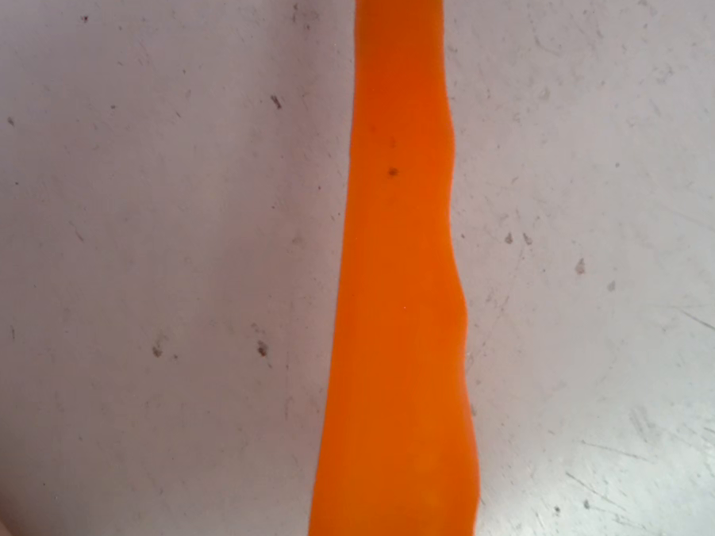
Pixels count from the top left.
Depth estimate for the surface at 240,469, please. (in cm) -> The depth is 15 cm.
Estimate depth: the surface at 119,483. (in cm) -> About 15 cm from the camera.
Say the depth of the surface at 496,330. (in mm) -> Its depth is about 141 mm.
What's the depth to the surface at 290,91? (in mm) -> 150 mm from the camera.
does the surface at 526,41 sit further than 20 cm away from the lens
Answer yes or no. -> no
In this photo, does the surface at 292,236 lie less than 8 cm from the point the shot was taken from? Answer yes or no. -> no
